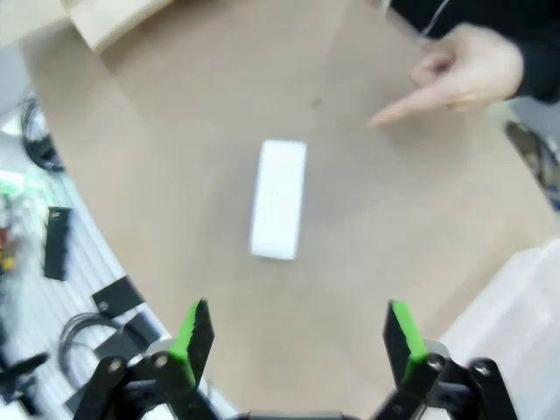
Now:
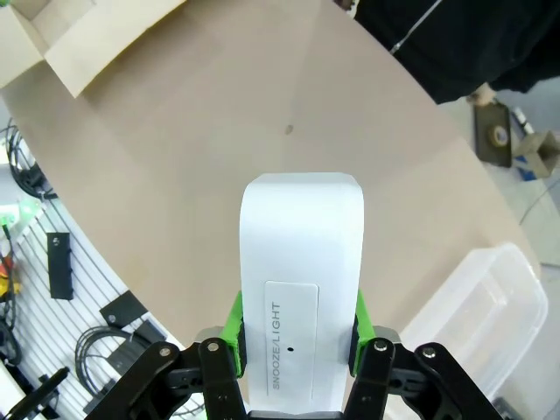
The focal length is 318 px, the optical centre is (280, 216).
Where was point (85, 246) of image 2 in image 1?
[87, 224]
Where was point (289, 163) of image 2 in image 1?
[314, 136]
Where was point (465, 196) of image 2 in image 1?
[506, 192]
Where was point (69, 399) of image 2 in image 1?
[49, 390]
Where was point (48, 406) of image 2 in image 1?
[25, 394]
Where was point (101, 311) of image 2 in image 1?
[93, 296]
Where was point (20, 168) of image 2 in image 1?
[33, 139]
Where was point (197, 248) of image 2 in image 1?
[202, 224]
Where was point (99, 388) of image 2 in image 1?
[81, 382]
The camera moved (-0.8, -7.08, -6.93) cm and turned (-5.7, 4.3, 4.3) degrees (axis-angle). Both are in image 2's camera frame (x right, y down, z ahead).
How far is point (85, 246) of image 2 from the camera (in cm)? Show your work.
Match in image 1: (87, 224)
Lens distortion: too large to triangulate
Depth ~ 59.7 cm
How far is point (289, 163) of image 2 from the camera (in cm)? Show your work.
Match in image 1: (314, 136)
Lens distortion: small
Corrected for the turn = (314, 136) rotated by (5.7, -4.3, -4.3) degrees = (283, 100)
Shift in y = 100 - 163 = -63 px
Pixels from centre = 100 - 216 = -116 px
Depth = (focal length * move down - pixels from centre * move ahead) / shift = (318 * (-7.08) - (-116) * (-6.93)) / (-63) = (-2251.44 - 803.88) / (-63) = -3055.32 / (-63) = 48.5 cm
